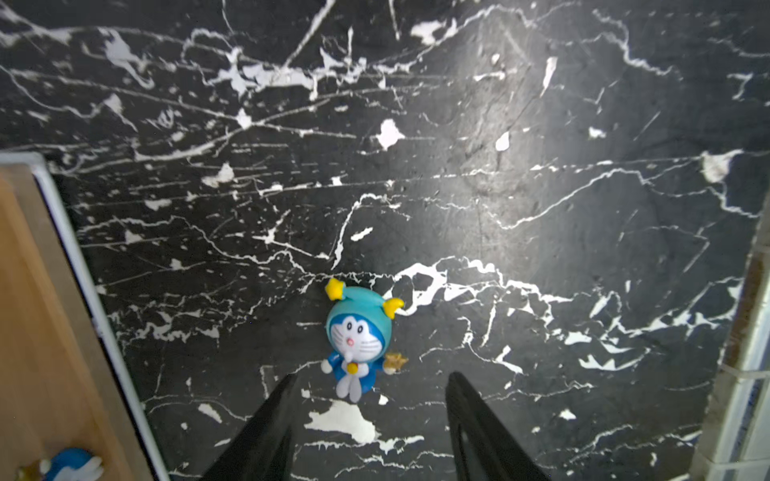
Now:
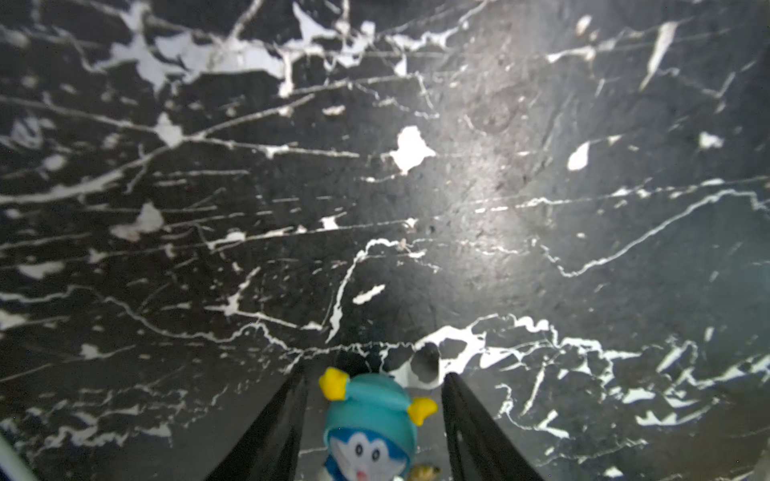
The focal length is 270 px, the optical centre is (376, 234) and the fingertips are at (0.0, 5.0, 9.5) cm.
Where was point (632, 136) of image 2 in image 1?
[538, 128]
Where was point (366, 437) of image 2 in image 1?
[354, 318]
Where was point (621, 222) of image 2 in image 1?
[540, 189]
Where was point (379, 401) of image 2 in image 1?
[364, 299]
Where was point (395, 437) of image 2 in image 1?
[375, 322]
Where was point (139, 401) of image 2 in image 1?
[201, 306]
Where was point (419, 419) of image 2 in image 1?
[391, 312]
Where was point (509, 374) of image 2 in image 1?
[467, 308]
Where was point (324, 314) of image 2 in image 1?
[330, 247]
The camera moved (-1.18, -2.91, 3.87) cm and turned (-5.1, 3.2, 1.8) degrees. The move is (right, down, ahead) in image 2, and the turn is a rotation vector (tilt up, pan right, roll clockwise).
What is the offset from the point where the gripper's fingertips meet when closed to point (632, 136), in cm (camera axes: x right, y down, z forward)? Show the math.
Same point in image 1: (538, 128)
Lens distortion: small
Without the rotation = (538, 128) rotated by (5.1, -3.2, -1.8) degrees = (520, 98)
Parallax in x = 520 - 632 = -112 px
Pixels from centre = 520 - 376 = 144 px
Depth = (focal length · move right - pixels from centre · move ahead) / parallax = (270 · (-1.18) - 144 · 3.87) / (-112) = (-318.6 - 557.28) / (-112) = -875.88 / (-112) = 7.8 cm
Right of the camera ≈ 7.5 cm
Down from the camera ≈ -2.7 cm
Offset = (right, down, depth) - fingertips = (7.5, -2.7, 7.8) - (0.0, 5.0, 9.5) = (7.5, -7.7, -1.7) cm
Between the fingers? no
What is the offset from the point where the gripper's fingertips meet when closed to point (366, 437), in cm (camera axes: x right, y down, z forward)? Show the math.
Same point in image 1: (354, 318)
Lens distortion: small
Without the rotation = (354, 318) rotated by (5.1, -3.2, -1.8) degrees = (342, 294)
Parallax in y = 294 - 437 = -143 px
Pixels from centre = 294 - 234 = 60 px
Depth = (focal length · move down - pixels from centre · move ahead) / parallax = (270 · (-2.91) - 60 · 3.87) / (-143) = (-785.7 - 232.2) / (-143) = -1017.9 / (-143) = 7.1 cm
Right of the camera ≈ -0.3 cm
Down from the camera ≈ 5.0 cm
Offset = (right, down, depth) - fingertips = (-0.3, 5.0, 7.1) - (0.0, 5.0, 9.5) = (-0.3, 0.0, -2.4) cm
Between the fingers? maybe
